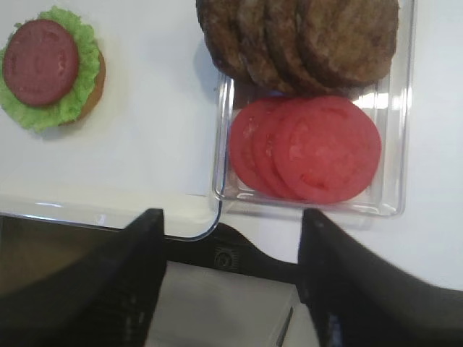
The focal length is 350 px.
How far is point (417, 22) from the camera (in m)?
0.281
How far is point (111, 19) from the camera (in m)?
0.350
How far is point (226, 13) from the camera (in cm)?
25.0
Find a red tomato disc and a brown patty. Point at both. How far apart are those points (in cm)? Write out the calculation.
Red tomato disc: pixel (327, 151), depth ~ 26.5 cm
Brown patty: pixel (215, 14), depth ~ 24.7 cm
Difference across the image ~ 12.6 cm
Depth difference = 26.5 - 24.7 = 1.8 cm
Distance = sqrt(difference across the image**2 + depth difference**2) = sqrt(12.6**2 + 1.8**2) = 12.7 cm
